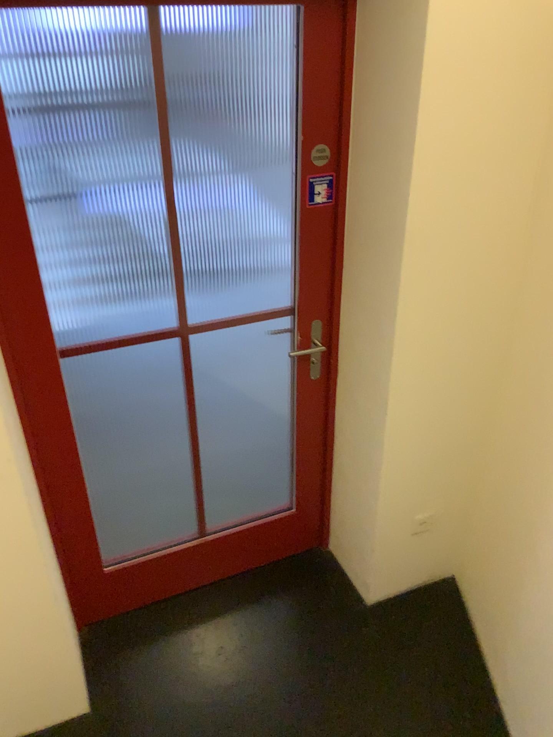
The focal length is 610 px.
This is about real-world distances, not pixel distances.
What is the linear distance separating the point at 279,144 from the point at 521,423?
62.7 inches

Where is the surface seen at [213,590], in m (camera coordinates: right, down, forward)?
(-0.24, 0.90, 2.39)

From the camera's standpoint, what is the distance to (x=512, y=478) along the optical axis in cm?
186

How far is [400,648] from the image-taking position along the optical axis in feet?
7.11

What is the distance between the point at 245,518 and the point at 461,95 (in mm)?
1696

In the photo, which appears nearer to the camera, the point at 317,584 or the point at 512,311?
the point at 512,311

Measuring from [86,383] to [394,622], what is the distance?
90.7 inches

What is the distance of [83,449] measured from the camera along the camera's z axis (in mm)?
3133

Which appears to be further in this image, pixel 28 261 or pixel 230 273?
pixel 230 273

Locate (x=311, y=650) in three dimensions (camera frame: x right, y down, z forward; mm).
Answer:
(126, 1026, 2162)

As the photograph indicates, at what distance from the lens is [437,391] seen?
6.34 feet

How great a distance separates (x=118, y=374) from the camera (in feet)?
12.4

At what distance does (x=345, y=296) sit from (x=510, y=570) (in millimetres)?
970

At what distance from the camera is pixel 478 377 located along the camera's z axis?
1956 millimetres

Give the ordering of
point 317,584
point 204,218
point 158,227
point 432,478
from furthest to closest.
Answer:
point 158,227, point 204,218, point 317,584, point 432,478

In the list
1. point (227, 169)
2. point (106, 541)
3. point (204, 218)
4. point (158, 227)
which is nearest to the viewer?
point (106, 541)

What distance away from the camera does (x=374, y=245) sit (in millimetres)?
1743

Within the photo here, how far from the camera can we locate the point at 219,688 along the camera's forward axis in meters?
2.05

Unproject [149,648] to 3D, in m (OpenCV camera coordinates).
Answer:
(-0.45, 1.02, 2.18)

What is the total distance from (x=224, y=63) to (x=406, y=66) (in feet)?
4.64

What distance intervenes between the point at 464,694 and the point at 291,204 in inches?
70.2

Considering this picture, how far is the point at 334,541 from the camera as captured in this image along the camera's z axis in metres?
2.40

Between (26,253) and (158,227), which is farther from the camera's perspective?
(158,227)
